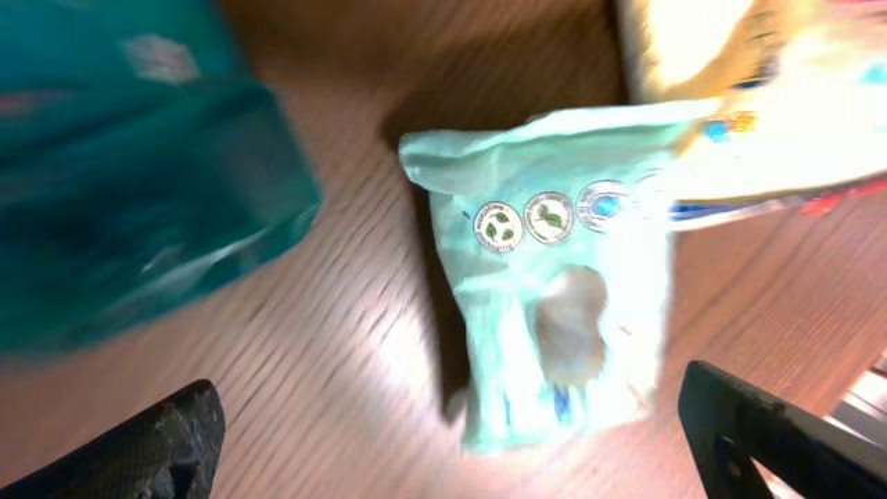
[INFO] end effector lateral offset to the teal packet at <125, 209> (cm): 6.2 to the left
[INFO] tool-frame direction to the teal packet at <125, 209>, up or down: up
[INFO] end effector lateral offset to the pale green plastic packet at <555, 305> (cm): 3.5 to the right
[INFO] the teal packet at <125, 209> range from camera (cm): 8.8
